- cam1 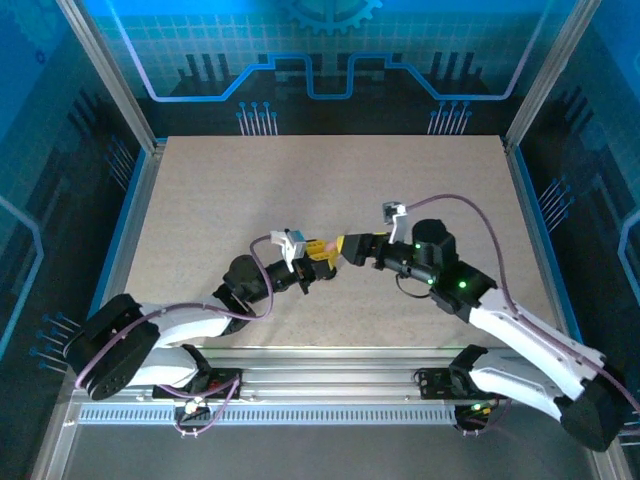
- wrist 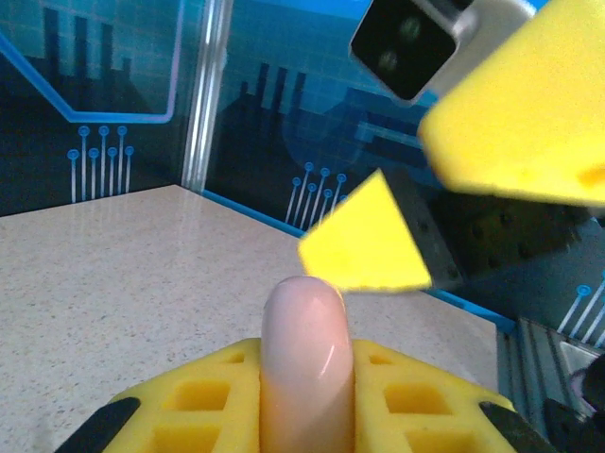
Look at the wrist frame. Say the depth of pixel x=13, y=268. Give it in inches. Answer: around 17 inches
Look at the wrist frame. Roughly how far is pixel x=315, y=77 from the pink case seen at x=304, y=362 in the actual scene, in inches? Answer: around 28 inches
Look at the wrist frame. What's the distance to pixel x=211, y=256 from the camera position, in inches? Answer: around 23 inches
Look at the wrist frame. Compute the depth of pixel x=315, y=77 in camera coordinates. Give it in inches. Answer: around 28 inches
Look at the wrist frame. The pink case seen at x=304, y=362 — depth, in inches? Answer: around 3 inches
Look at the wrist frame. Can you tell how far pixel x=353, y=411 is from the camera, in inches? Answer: around 3 inches
